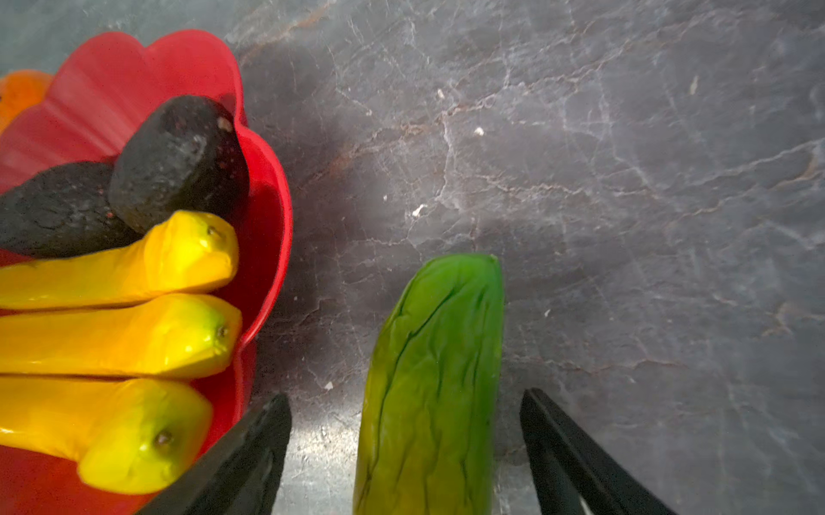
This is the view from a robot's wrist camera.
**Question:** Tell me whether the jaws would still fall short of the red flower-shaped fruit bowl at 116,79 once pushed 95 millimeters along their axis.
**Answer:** yep

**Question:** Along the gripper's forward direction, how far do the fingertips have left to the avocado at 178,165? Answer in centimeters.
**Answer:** 7.4 centimeters

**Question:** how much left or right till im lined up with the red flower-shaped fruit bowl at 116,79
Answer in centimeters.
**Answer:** left by 17.4 centimeters

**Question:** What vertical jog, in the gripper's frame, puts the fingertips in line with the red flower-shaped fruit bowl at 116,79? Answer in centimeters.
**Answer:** up by 9.3 centimeters

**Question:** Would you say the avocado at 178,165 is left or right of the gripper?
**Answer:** left

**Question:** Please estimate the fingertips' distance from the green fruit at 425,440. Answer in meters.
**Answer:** 0.011 meters

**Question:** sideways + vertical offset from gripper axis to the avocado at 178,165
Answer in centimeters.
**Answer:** left by 10.3 centimeters; up by 5.8 centimeters

